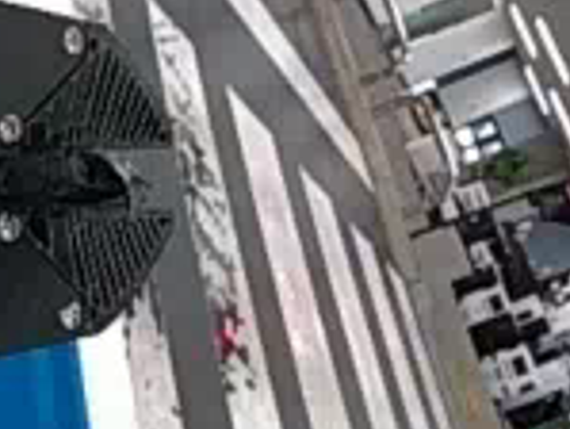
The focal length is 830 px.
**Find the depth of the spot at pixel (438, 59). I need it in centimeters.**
Maybe 751.4 cm.

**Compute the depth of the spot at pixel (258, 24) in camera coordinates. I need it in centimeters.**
Looks like 517.5 cm.

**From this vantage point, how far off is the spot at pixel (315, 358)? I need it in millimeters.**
Maybe 3579 mm.

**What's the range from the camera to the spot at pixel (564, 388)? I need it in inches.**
Around 352.9 in.

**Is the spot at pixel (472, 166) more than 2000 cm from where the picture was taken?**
nope

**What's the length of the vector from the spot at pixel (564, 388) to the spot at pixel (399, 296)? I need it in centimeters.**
I'd say 388.1 cm.

